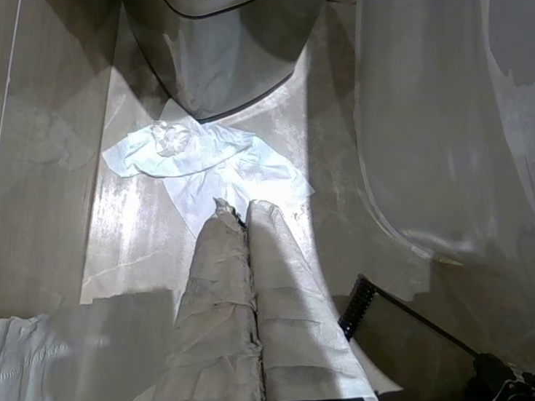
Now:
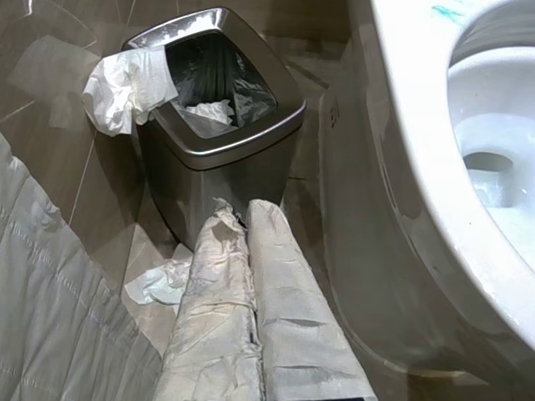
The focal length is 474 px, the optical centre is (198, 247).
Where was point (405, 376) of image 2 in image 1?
[429, 262]
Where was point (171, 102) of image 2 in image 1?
out of view
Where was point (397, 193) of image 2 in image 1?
[515, 82]
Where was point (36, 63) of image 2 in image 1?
out of view
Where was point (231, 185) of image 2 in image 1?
[241, 34]
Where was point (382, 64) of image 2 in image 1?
out of view
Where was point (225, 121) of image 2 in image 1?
out of view
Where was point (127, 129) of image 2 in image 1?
out of view
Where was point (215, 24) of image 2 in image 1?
out of view
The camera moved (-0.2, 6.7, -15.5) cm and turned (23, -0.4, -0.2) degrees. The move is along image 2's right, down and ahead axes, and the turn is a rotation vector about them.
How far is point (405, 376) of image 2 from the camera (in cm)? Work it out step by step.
Match in image 1: (429, 262)
Lens distortion: small
With the camera's turn undone = (429, 262) rotated by (-23, 0.4, 0.2) degrees = (457, 468)
Disparity in y = 468 - 376 = 92 px
Pixels from centre = 468 - 247 = 221 px
Depth = (focal length * move down - pixels from centre * move ahead) / disparity = (474 * 6.7 - 221 * (-15.5)) / 92 = (3175.8 - (-3425.5)) / 92 = 6601.3 / 92 = 71.8 cm
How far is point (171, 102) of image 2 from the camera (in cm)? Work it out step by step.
Match in image 1: out of view, so can't triangulate
Depth ≈ 56.8 cm
